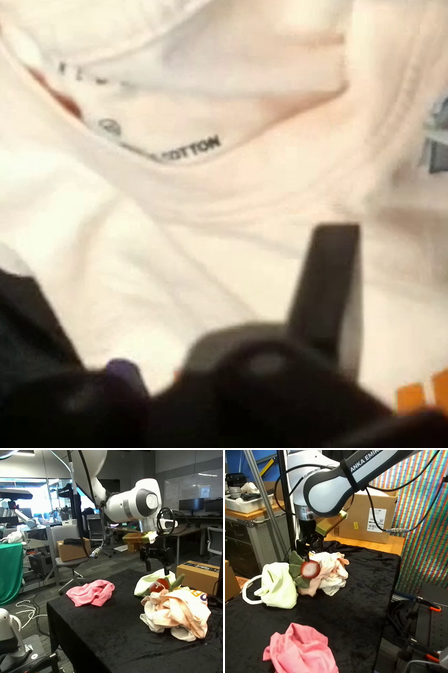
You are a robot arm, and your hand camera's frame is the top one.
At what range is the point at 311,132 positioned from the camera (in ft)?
0.761

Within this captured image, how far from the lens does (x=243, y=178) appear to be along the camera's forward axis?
23.8 centimetres

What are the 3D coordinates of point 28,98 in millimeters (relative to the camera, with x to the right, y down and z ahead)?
(-48, -32, 275)

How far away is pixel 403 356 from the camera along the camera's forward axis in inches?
10.06

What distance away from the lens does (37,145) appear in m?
0.283

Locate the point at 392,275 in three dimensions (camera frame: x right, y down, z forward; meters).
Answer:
(0.039, 0.012, 0.240)

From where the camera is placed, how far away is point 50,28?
21.9 cm

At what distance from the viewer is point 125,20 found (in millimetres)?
213

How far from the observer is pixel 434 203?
22.8 centimetres

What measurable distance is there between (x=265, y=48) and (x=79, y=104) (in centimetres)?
5.2

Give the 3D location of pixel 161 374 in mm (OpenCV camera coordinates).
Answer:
(-16, 43, 313)

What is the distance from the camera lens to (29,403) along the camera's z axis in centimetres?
11.6

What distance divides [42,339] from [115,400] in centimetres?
31.7

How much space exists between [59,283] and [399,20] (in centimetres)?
14.0

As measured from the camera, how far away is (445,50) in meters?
0.207
